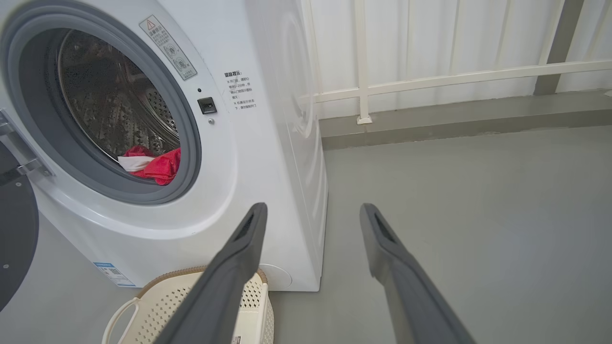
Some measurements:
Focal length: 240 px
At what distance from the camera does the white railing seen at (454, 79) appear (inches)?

43.5

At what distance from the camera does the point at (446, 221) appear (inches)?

27.5

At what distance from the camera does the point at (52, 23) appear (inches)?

11.5

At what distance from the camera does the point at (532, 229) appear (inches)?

24.3

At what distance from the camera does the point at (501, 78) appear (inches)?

41.9

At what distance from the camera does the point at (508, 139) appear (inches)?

39.4

